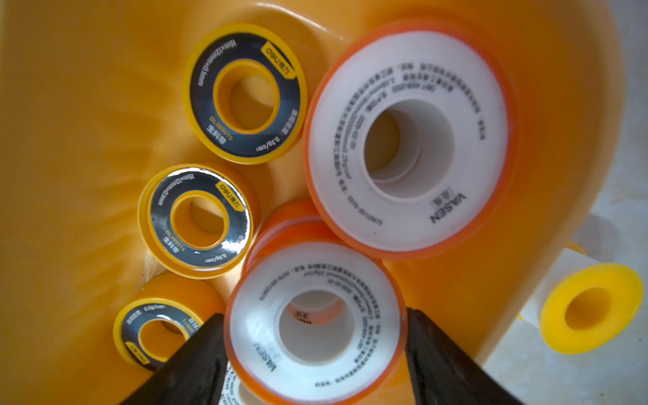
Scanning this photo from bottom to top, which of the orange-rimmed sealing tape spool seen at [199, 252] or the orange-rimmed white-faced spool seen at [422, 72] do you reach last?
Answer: the orange-rimmed white-faced spool
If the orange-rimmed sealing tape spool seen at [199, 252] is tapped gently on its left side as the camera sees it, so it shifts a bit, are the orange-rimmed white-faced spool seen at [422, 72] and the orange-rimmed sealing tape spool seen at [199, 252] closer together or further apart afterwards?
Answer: closer together
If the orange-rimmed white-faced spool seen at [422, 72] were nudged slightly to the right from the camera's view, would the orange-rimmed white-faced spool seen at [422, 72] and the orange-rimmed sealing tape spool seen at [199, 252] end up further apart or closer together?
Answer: further apart
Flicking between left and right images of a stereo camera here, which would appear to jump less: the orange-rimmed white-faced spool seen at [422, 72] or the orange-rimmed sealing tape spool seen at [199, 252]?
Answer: the orange-rimmed sealing tape spool
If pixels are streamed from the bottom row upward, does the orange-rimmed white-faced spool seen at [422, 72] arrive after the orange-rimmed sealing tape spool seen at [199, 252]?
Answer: yes
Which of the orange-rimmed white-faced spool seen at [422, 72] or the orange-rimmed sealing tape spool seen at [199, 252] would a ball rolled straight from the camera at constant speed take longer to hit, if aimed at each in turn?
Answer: the orange-rimmed sealing tape spool
